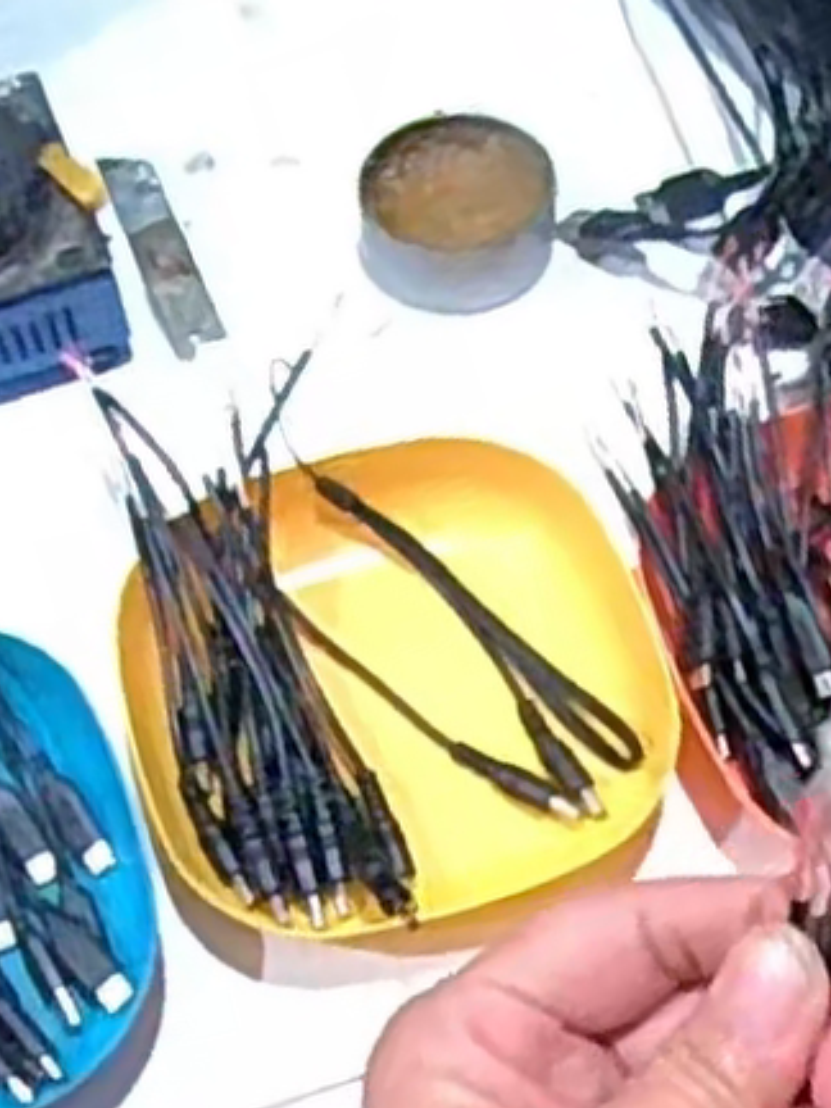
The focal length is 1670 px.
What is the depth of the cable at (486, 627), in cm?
46.6
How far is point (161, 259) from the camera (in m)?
0.562
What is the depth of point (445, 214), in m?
0.536
